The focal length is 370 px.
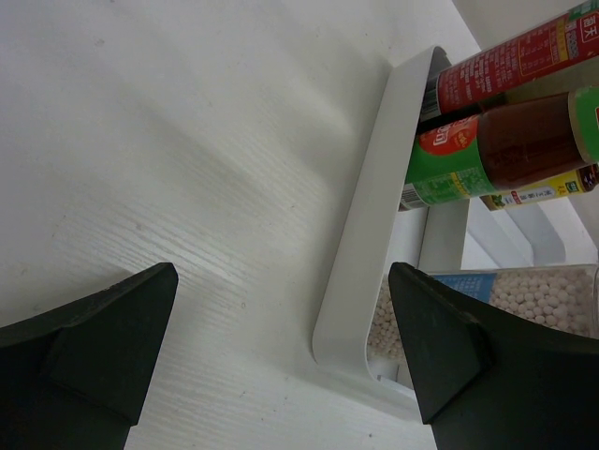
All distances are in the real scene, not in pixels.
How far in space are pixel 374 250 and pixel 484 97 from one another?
0.137 meters

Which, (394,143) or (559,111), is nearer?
(559,111)

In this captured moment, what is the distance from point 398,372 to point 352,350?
97 millimetres

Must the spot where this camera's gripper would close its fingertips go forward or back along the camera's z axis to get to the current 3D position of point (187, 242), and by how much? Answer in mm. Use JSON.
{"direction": "forward", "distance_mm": 32}

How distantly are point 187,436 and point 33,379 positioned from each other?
0.119 metres

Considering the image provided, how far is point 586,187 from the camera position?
0.210m

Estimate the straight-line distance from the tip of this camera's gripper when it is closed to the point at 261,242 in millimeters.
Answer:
62

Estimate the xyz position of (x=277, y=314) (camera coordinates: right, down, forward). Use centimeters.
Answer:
(-0.9, 4.8, 21.0)

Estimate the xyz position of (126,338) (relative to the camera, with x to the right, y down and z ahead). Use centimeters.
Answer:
(-4.9, 3.2, 10.8)

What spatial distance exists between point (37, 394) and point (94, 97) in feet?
0.441

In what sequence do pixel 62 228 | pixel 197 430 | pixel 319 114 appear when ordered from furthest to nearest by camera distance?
pixel 319 114 → pixel 197 430 → pixel 62 228

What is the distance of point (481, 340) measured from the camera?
0.077 meters

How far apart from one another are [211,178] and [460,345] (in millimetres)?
147

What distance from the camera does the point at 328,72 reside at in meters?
0.269

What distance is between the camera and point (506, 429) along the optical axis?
0.071 m

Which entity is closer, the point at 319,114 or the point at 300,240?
the point at 300,240

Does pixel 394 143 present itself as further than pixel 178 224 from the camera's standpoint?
Yes

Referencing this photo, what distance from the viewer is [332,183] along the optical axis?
0.255 metres

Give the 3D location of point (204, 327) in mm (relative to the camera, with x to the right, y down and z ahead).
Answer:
(-44, 48, 180)

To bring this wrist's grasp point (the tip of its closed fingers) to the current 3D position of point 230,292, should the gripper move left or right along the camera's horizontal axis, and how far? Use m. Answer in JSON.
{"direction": "left", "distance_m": 0.028}

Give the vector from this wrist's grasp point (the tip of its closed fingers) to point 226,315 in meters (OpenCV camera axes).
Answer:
(-0.029, 0.028, 0.040)

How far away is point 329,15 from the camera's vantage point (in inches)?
11.03

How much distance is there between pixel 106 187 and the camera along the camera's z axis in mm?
160

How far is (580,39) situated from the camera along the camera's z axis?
0.685 feet

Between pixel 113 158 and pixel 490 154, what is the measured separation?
0.670ft

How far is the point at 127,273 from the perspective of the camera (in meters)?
0.161

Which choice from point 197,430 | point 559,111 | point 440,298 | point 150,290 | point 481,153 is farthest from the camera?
point 481,153
